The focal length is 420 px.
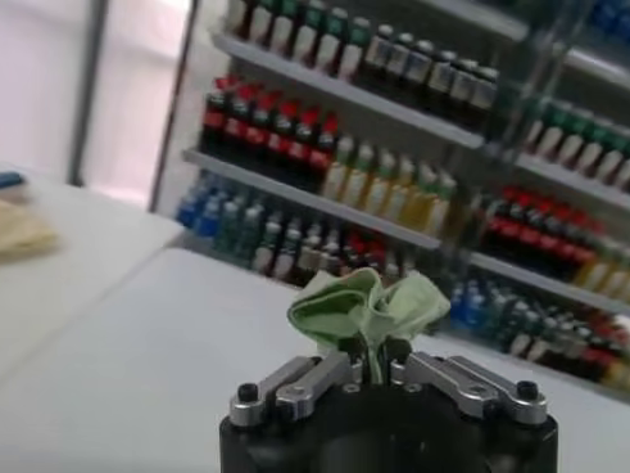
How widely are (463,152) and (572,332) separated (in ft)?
2.563

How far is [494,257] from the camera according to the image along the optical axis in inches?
55.62

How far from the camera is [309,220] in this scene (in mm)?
1639

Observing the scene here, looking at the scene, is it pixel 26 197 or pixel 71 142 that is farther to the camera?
pixel 71 142

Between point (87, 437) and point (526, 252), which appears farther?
point (526, 252)

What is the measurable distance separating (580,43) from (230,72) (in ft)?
3.997

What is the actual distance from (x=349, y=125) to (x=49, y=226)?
125.5cm

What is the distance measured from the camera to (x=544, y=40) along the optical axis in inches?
44.83

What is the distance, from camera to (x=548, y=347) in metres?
1.489

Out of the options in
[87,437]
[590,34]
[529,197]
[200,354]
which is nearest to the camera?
[87,437]

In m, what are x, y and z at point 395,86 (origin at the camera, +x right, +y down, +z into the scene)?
(0.260, -0.475, 1.336)

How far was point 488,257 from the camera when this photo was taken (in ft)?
4.588

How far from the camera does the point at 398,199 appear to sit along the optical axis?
55.10 inches

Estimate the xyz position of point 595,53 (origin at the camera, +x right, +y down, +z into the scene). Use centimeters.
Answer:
(89.3, -58.1, 127.6)

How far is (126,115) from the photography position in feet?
6.826

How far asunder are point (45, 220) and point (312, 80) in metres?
0.924

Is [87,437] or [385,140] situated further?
[385,140]

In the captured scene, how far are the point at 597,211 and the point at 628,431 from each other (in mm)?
1358

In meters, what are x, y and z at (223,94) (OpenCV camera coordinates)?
(-0.284, -0.447, 1.370)

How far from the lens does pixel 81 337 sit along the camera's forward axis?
16.32 inches

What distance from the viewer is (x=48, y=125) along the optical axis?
211.6 cm

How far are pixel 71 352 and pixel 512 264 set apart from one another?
1.359 m

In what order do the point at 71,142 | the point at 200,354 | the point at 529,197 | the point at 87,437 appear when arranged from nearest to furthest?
1. the point at 87,437
2. the point at 200,354
3. the point at 529,197
4. the point at 71,142
